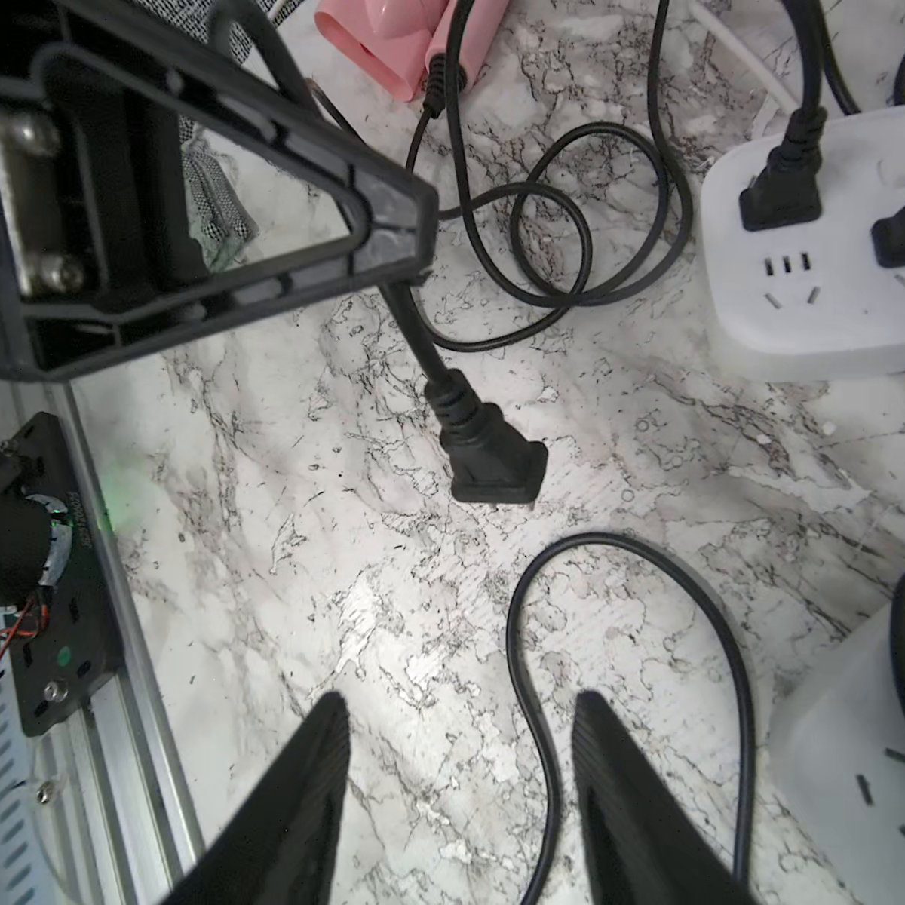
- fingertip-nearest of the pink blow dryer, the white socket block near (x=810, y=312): The white socket block
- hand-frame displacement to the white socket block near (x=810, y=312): 0.131 meters right, 0.042 meters up and 0.132 meters forward
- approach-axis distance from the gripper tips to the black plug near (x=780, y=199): 0.154 meters
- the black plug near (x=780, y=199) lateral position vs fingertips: 0.122 meters right
